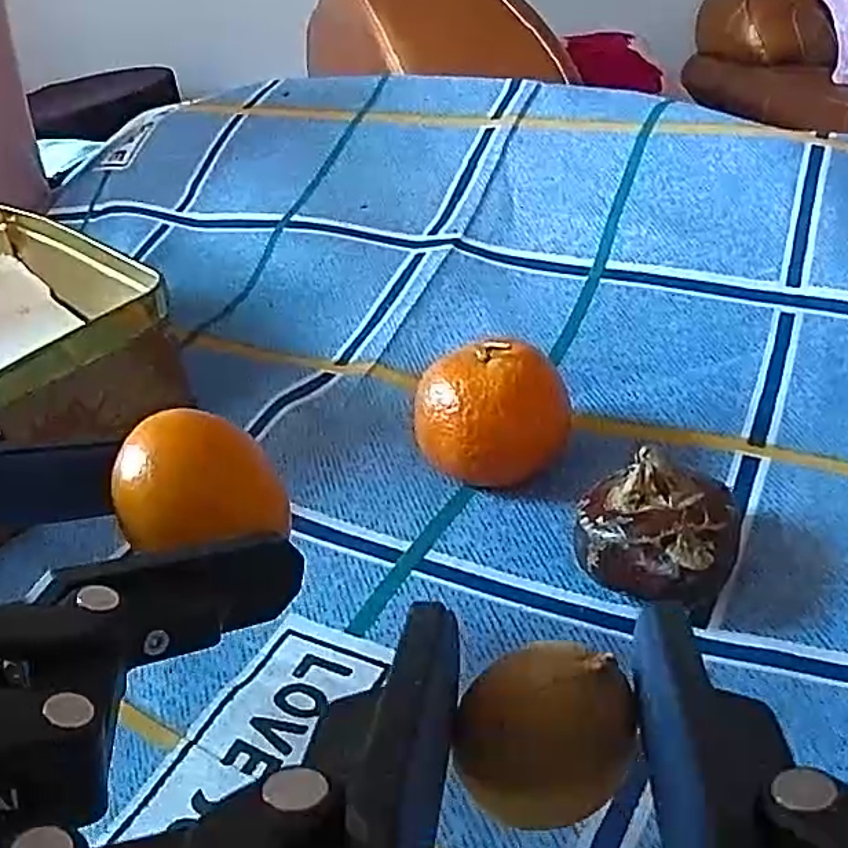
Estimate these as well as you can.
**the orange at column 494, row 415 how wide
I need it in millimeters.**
About 46 millimeters

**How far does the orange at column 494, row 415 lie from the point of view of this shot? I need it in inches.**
About 9.3 inches

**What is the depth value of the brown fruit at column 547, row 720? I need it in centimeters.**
About 10.9 centimeters

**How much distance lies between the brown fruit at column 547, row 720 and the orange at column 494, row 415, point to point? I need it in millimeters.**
About 135 millimeters

